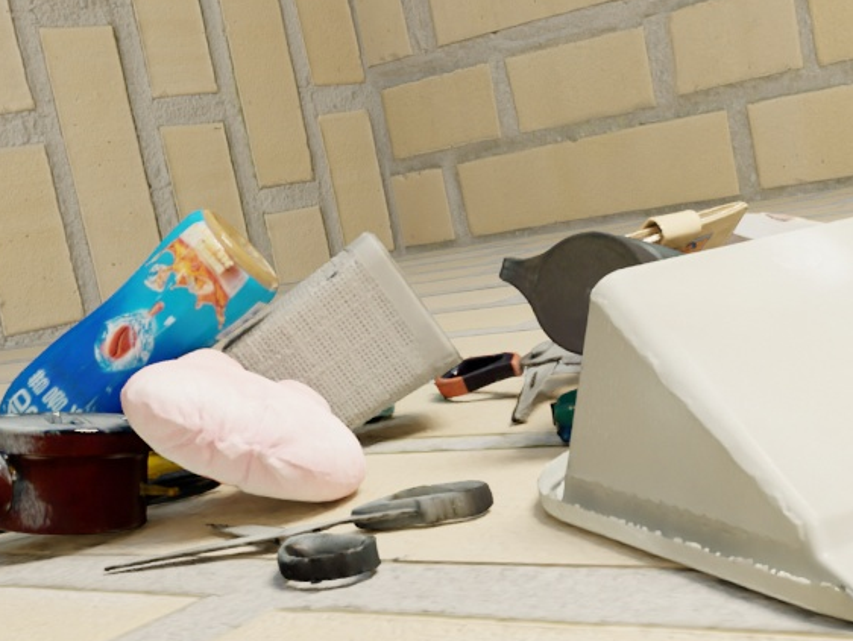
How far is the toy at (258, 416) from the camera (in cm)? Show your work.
Edge pixels: (127, 380), (365, 474)
Physical span across the line of sight ~ 12.9 cm
Span in pixels = sqrt((365 - 127)**2 + (474 - 380)**2) = 256 px
Focal length ~ 1390 px
Distance from the camera = focal length * physical span / span in pixels = 1390 * 12.9 / 256 = 70.0 cm
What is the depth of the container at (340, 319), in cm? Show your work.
Edge pixels: (232, 359), (385, 247)
Physical span across the line of sight ~ 11.2 cm
Span in pixels = sqrt((385 - 232)**2 + (359 - 247)**2) = 190 px
Distance from the camera = focal length * physical span / span in pixels = 1390 * 11.2 / 190 = 81.9 cm
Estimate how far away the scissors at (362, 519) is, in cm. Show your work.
Edge pixels: (105, 568), (490, 509)
Physical span across the line of sight ~ 16.5 cm
Span in pixels = sqrt((490 - 105)**2 + (568 - 509)**2) = 389 px
Distance from the camera = focal length * physical span / span in pixels = 1390 * 16.5 / 389 = 59.0 cm
